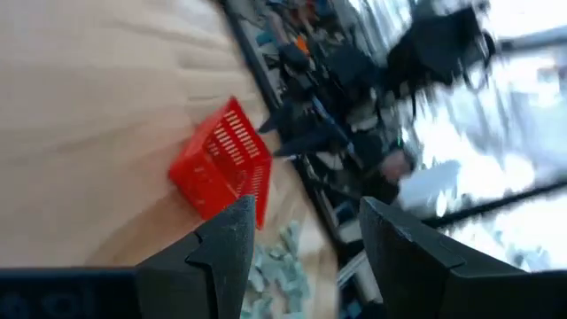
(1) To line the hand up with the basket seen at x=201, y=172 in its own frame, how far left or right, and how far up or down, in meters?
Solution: 0.091 m to the left, 0.047 m down
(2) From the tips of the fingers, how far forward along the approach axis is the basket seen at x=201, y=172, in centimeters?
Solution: Approx. 15.9 cm
